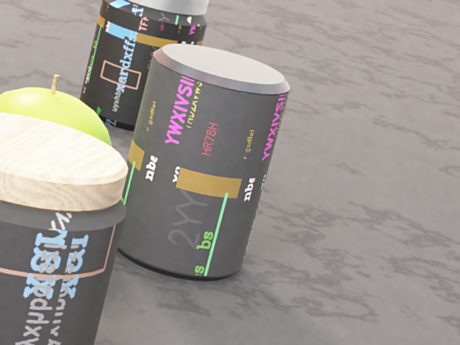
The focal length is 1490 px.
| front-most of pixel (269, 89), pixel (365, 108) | pixel (269, 89) |
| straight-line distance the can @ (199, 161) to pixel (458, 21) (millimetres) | 1230 |
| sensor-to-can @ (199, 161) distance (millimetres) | 756 |
